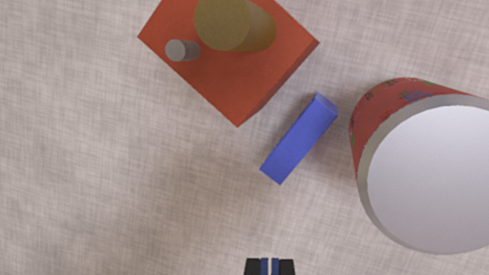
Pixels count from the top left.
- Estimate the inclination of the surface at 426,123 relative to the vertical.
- approximately 90°
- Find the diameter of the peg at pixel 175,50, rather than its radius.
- approximately 0.01 metres
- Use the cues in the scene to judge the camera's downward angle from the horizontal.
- approximately 70°
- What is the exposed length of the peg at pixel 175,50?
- approximately 0.02 metres
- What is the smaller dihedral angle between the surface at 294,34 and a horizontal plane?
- approximately 0°
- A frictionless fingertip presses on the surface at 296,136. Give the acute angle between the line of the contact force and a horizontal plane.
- approximately 90°
